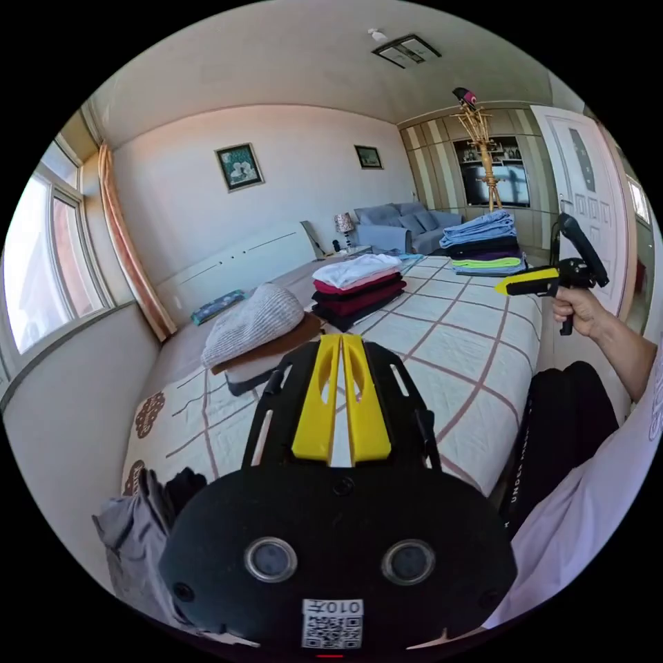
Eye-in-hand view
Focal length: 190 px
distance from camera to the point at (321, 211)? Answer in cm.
230.7 cm
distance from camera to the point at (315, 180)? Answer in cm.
211.2 cm
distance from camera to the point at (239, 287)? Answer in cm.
203.3 cm
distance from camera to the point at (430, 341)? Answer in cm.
53.5 cm
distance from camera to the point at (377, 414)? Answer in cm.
7.3 cm
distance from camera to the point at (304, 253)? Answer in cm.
230.2 cm
